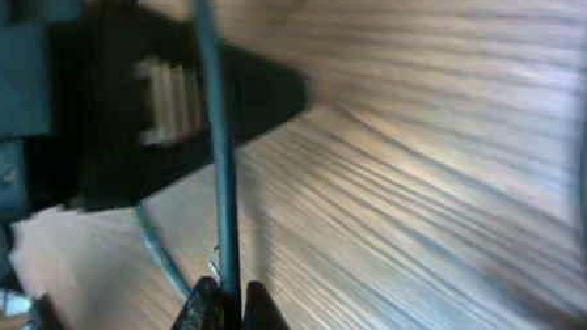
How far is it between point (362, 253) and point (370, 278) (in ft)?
0.04

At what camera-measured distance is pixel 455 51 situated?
0.17m

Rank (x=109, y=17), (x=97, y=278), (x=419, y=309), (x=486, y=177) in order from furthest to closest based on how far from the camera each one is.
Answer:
(x=97, y=278) > (x=419, y=309) > (x=486, y=177) > (x=109, y=17)

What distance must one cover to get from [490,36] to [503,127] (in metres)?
0.03

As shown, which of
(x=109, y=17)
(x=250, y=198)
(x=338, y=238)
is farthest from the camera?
(x=250, y=198)

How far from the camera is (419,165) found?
17.9 cm

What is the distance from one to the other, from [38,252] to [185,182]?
0.37 meters

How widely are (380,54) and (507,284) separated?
101mm

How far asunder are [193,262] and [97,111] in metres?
0.19

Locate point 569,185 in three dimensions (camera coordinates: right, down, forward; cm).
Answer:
(8.7, 0.6, 14.7)

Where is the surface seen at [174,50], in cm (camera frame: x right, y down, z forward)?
(-3.9, -3.7, 13.3)

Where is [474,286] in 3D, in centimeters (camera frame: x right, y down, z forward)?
(6.6, 4.5, 16.8)

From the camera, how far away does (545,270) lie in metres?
0.15

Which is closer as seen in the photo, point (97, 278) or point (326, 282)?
point (326, 282)

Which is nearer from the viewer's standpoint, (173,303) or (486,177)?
(486,177)

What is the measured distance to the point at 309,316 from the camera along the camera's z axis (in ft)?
0.73

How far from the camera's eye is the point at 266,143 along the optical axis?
236 millimetres

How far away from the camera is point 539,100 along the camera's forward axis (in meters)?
0.15

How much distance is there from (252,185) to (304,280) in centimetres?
6.0

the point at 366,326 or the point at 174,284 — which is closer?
the point at 366,326

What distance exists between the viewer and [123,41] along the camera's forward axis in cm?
11.9

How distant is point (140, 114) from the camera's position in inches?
4.80

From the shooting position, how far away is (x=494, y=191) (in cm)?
16.2
